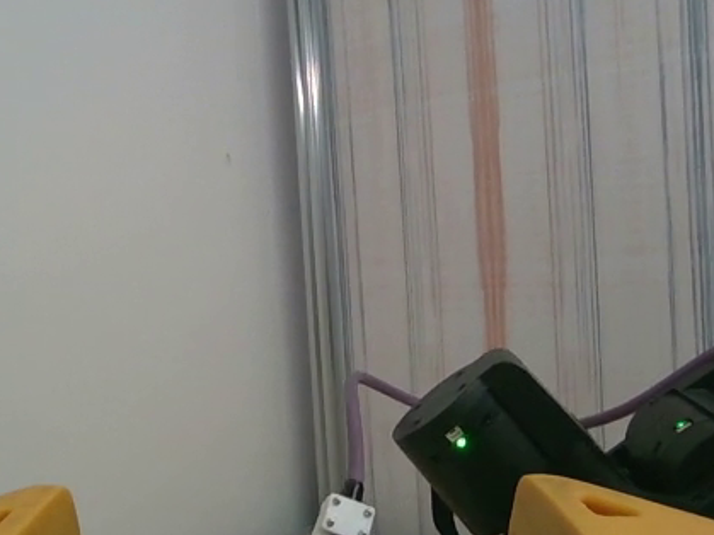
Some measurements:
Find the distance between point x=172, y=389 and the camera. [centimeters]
81.9 centimeters

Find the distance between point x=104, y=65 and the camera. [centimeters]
73.6 centimeters

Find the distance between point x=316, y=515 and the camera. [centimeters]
102.9 centimeters

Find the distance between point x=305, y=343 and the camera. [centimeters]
103.4 centimeters

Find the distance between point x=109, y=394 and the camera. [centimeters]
74.2 centimeters

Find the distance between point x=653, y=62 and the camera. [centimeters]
72.3 centimeters

